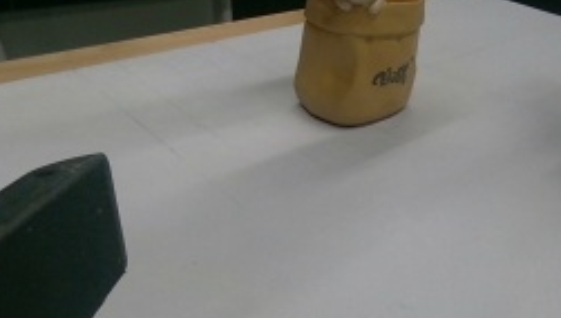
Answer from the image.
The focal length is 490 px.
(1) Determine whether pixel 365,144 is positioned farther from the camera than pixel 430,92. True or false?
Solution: false
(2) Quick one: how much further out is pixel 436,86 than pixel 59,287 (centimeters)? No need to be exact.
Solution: From the viewpoint, pixel 436,86 is farther than pixel 59,287 by approximately 31 cm.
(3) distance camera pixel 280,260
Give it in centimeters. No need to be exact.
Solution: The distance between the camera and pixel 280,260 comes out to 21 cm.
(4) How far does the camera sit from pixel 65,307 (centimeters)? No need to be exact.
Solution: The camera sees pixel 65,307 at a depth of 7 cm.
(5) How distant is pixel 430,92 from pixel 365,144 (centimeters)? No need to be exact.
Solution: Taking depth into account, pixel 365,144 and pixel 430,92 are 10 cm apart.
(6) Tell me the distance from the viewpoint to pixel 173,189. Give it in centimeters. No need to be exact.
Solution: In this image, the depth of pixel 173,189 is roughly 26 cm.
